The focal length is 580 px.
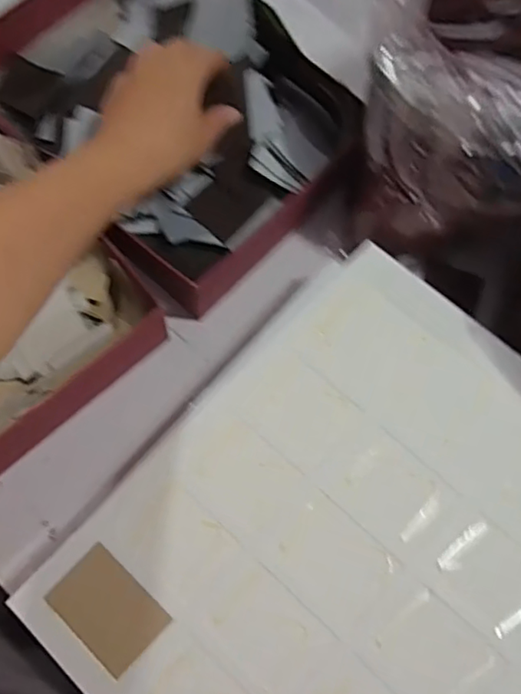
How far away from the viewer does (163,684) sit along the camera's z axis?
32.2cm

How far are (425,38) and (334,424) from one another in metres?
0.242

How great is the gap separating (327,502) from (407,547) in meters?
0.056

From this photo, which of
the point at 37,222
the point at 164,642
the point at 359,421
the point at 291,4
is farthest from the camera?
the point at 291,4

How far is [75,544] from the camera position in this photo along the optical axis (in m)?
0.353

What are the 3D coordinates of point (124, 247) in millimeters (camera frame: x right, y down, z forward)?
(-98, -70, 423)

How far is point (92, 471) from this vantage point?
41.0 centimetres

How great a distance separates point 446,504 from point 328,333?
137 millimetres

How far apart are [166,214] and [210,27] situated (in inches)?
6.52

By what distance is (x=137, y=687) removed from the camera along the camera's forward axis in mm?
321

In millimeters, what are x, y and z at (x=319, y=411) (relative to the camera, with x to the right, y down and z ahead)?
(39, 45, 392)

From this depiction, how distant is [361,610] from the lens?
0.343 metres

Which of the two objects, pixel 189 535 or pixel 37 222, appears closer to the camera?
pixel 37 222

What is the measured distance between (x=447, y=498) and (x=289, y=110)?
0.323m

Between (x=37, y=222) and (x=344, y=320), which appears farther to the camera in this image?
(x=344, y=320)

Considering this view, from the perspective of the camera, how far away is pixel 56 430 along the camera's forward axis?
423mm

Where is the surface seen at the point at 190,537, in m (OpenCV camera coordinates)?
(-0.044, 0.122, 0.354)

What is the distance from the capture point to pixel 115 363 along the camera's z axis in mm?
426

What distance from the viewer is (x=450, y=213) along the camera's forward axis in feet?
1.411

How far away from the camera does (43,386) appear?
0.387 meters

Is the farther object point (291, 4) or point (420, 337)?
point (291, 4)

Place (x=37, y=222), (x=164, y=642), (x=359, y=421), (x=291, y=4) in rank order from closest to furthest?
1. (x=37, y=222)
2. (x=164, y=642)
3. (x=359, y=421)
4. (x=291, y=4)

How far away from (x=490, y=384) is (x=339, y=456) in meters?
0.113
